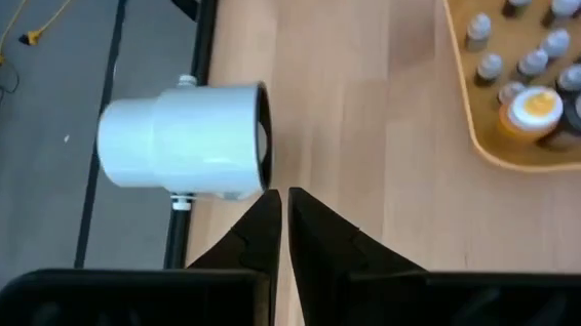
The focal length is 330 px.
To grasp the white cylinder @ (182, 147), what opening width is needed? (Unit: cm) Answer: Around 9.9 centimeters.
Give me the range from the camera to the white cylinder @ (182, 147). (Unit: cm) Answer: Around 28.3 centimeters.
